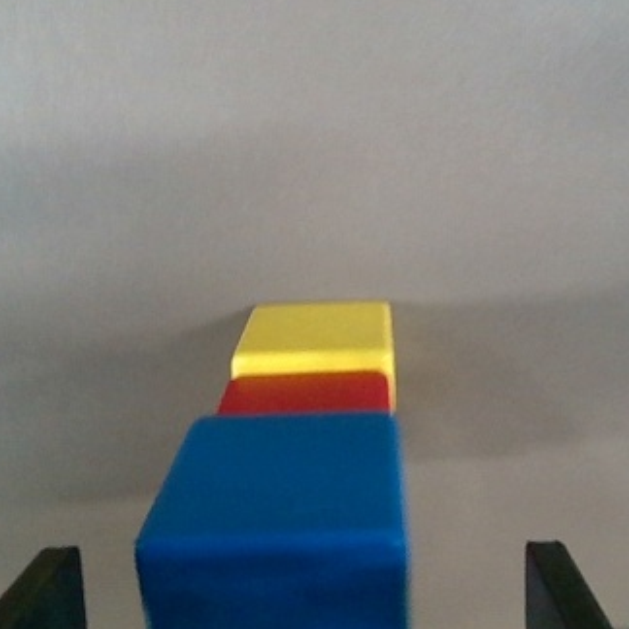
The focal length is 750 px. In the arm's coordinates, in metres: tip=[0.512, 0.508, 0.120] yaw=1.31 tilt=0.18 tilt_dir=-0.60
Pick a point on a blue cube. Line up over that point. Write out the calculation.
Blue cube: pixel (280, 589)
Spot straight below the gripper: (304, 556)
Offset right in the image ≈ -0.001 m
Offset up in the image ≈ 0.012 m (measured parallel to the ground, though from here the point appears below the landing spot)
Image right, in the arm's axes = (cos(yaw), sin(yaw)) = (cos(1.31), sin(1.31)) = (0.258, 0.966)
Image up, in the arm's axes = (-sin(yaw), cos(yaw)) = (-0.966, 0.258)
Move = offset right × image right + offset up × image up = -0.001 × (0.258, 0.966) + 0.012 × (-0.966, 0.258) = (-0.012, 0.002) m
Target = tip + move = (0.512, 0.508) + (-0.012, 0.002) = (0.500, 0.510) m
Distance to move = √((-0.012)² + 0.002²) = 0.012 m
Lined up already (within 0.02 m)? 0.012 < 0.02, so yes
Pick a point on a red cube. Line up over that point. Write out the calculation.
Red cube: pixel (305, 391)
Spot straight below the gripper: (304, 556)
Offset right in the image ≈ -0.006 m
Offset up in the image ≈ 0.012 m
Image right, in the arm's axes = (cos(yaw), sin(yaw)) = (cos(1.31), sin(1.31)) = (0.258, 0.966)
Image up, in the arm's axes = (-sin(yaw), cos(yaw)) = (-0.966, 0.258)
Move = offset right × image right + offset up × image up = -0.006 × (0.258, 0.966) + 0.012 × (-0.966, 0.258) = (-0.013, -0.003) m
Target = tip + move = (0.512, 0.508) + (-0.013, -0.003) = (0.499, 0.505) m
Distance to move = √((-0.013)² + (-0.003)²) = 0.013 m
Lined up already (within 0.02 m)? 0.013 < 0.02, so yes
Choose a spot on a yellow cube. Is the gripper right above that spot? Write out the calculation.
Yellow cube: pixel (313, 334)
Spot straight below the gripper: (304, 556)
Offset right in the image ≈ -0.007 m
Offset up in the image ≈ 0.018 m
Image right, in the arm's axes = (cos(yaw), sin(yaw)) = (cos(1.31), sin(1.31)) = (0.258, 0.966)
Image up, in the arm's axes = (-sin(yaw), cos(yaw)) = (-0.966, 0.258)
Move = offset right × image right + offset up × image up = -0.007 × (0.258, 0.966) + 0.018 × (-0.966, 0.258) = (-0.019, -0.002) m
Target = tip + move = (0.512, 0.508) + (-0.019, -0.002) = (0.493, 0.506) m
Distance to move = √((-0.019)² + (-0.002)²) = 0.019 m
Lined up (within 0.02 m)? 0.019 < 0.02, so yes
